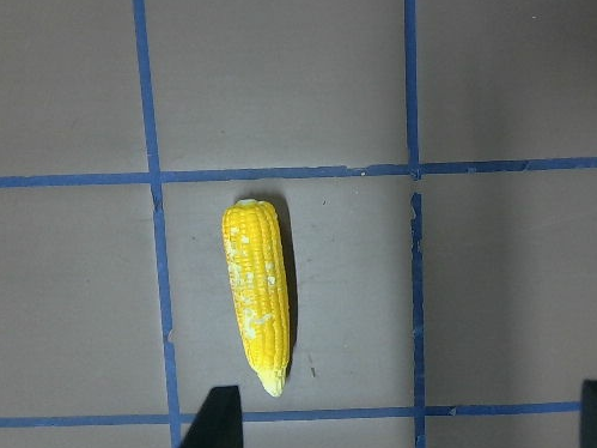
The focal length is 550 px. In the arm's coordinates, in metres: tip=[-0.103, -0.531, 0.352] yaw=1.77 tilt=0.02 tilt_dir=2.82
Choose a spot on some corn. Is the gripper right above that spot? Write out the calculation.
Corn: pixel (249, 222)
Spot straight below the gripper: (375, 222)
Gap right in the picture ~ -0.110 m
Gap up in the picture ~ 0.008 m
Picture right, in the arm's axes = (cos(yaw), sin(yaw)) = (cos(1.77), sin(1.77)) = (-0.198, 0.980)
Picture up, in the arm's axes = (-sin(yaw), cos(yaw)) = (-0.980, -0.198)
Move = gap right * picture right + gap up * picture up = -0.110 * (-0.198, 0.980) + 0.008 * (-0.980, -0.198) = (0.014, -0.109) m
New position = tip + move = (-0.103, -0.531) + (0.014, -0.109) = (-0.089, -0.640) m
Distance to move = sqrt(0.014**2 + (-0.109)**2) = 0.110 m
Lined up (within 0.02 m)? 0.110 >= 0.02, so no
